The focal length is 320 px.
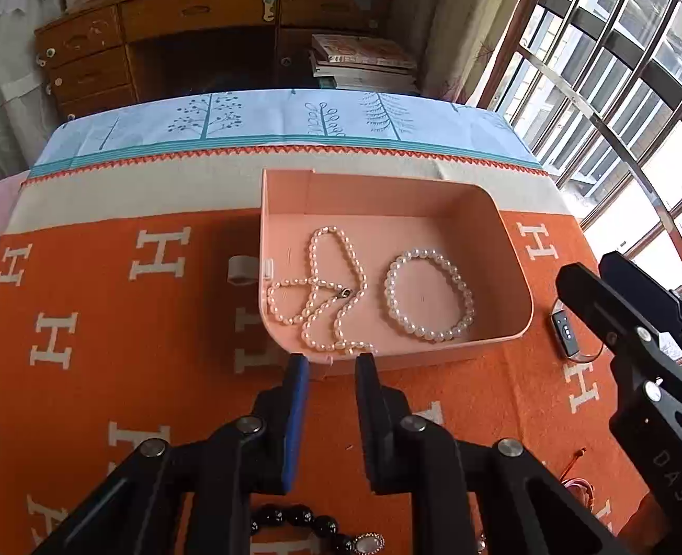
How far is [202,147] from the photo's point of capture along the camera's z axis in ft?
0.920

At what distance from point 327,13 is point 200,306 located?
0.990 m

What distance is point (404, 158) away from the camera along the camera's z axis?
0.309 meters

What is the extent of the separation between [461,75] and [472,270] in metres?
0.551

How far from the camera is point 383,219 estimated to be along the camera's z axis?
0.262m

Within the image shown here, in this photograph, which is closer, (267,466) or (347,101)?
(267,466)

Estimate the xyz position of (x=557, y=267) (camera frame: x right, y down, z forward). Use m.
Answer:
(0.222, -0.010, 0.276)

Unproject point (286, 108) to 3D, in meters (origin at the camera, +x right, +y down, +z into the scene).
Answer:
(-0.061, -0.194, 0.330)

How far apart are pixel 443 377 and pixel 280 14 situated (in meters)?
1.033

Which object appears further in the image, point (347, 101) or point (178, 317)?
point (347, 101)

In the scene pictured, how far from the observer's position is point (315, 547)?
141 mm

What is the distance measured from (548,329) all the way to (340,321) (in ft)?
0.615

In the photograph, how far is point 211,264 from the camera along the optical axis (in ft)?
0.722

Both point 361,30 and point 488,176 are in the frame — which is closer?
point 488,176

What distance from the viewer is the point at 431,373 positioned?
206mm

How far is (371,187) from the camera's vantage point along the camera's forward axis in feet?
0.760

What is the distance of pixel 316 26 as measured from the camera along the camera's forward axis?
78.0 cm

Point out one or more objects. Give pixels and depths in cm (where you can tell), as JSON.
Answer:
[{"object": "necklace", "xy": [326, 294]}, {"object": "pink tray", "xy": [509, 260], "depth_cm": 21.4}, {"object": "table", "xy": [95, 365], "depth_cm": 16.8}]
